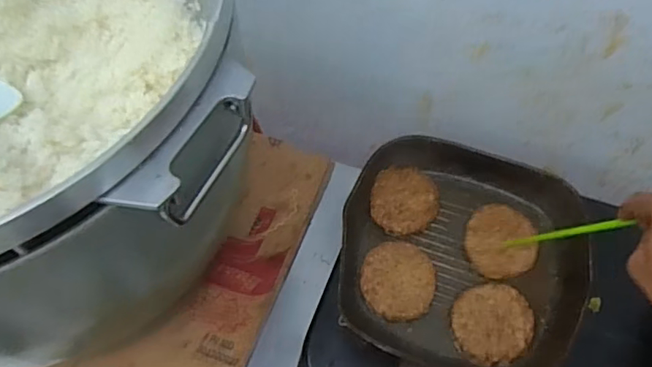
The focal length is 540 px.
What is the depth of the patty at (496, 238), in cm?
56.7
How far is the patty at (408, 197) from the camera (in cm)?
58.7
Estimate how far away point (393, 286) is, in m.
0.54
